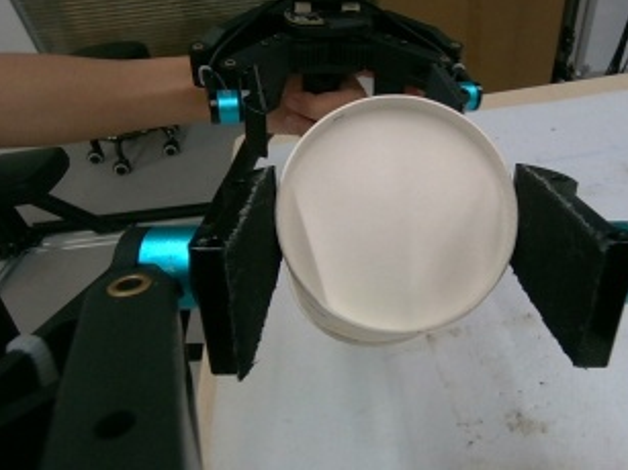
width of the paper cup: 2 in
